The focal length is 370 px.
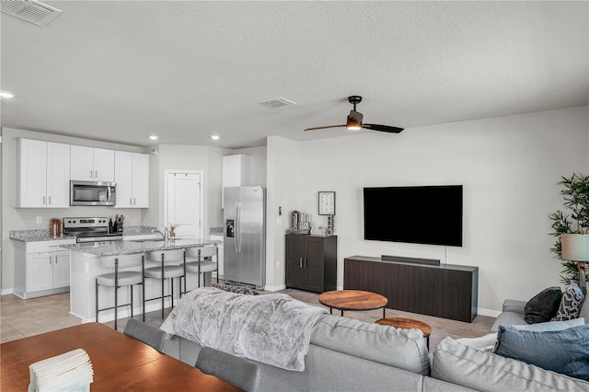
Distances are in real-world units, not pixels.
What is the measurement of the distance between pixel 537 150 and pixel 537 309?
2.32 m

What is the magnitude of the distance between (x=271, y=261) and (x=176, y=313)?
143 inches

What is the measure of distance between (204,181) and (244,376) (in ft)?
19.6

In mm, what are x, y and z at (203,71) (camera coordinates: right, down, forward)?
(-789, -1085, 3195)

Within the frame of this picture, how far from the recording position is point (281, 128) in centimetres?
560

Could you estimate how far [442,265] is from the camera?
16.5ft

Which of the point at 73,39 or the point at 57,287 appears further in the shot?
the point at 57,287

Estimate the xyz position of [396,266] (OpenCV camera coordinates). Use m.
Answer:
(1.42, 0.98, 5.12)

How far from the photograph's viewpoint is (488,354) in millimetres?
1663

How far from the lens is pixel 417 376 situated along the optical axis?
165 centimetres

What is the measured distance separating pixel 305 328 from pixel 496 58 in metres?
2.54

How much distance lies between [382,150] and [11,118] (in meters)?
5.33

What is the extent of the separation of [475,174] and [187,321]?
13.7 ft

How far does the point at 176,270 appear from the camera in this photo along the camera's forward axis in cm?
469

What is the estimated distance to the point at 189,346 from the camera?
2.51 meters

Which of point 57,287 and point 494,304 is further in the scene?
point 57,287

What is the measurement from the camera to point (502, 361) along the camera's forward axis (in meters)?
1.61

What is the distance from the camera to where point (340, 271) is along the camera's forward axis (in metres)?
6.20

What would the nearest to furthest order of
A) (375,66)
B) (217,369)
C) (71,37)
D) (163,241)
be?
1. (217,369)
2. (71,37)
3. (375,66)
4. (163,241)

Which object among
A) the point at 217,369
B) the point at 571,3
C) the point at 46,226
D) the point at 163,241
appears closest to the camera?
the point at 217,369

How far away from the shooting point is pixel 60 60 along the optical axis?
2.96 meters

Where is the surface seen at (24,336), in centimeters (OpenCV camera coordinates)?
(-290, 151, 395)
